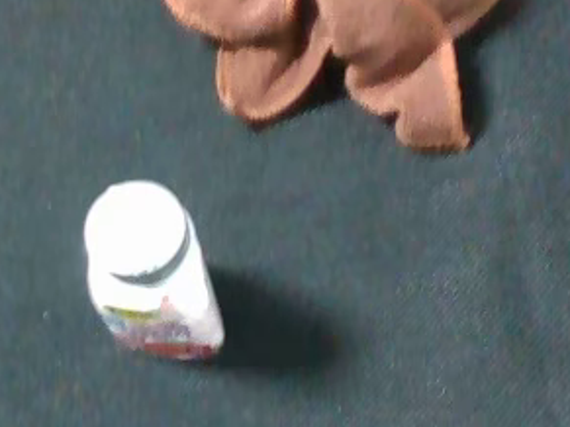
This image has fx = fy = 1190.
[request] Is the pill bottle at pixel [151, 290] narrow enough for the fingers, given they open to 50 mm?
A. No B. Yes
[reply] B
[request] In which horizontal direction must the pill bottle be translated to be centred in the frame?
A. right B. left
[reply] A
